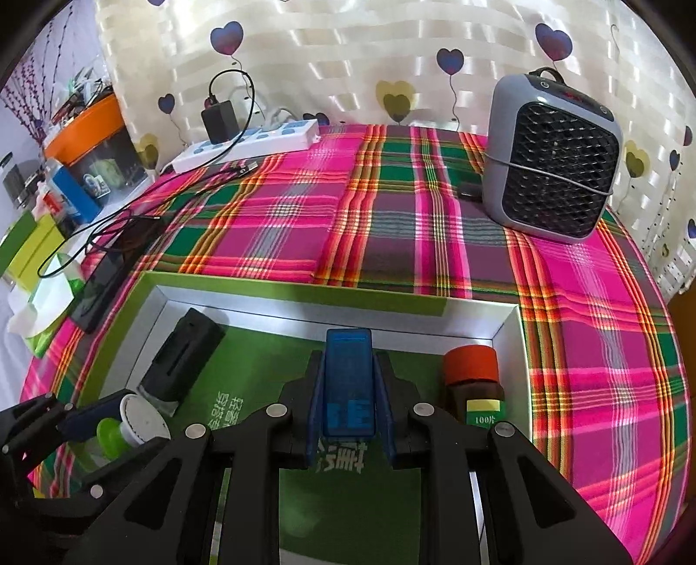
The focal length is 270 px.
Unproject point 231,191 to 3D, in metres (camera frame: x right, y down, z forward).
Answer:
(-0.132, -0.116, 0.273)

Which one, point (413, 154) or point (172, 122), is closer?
point (413, 154)

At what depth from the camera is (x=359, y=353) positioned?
11.8cm

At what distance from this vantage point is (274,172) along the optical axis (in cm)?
28.2

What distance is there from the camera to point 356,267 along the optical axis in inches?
7.18

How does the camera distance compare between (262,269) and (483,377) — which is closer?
(483,377)

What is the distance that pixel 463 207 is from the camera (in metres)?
0.21

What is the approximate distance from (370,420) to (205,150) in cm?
43.6

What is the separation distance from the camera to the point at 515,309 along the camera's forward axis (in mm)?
109

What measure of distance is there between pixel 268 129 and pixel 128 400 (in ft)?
1.26

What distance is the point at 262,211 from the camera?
0.23 meters

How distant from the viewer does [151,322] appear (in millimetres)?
163

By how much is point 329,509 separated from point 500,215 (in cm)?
22.3

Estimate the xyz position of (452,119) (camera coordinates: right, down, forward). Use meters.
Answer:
(0.168, -0.273, 0.336)

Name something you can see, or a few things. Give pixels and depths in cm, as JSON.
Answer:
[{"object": "blue translucent case", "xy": [349, 378], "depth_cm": 11.2}, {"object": "red-capped brown bottle", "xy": [471, 370], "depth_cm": 10.0}, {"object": "grey heater", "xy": [553, 160], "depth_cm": 12.8}]

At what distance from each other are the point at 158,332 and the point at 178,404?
0.07 meters

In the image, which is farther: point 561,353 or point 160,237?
point 160,237

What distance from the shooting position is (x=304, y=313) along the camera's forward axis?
14.8 cm
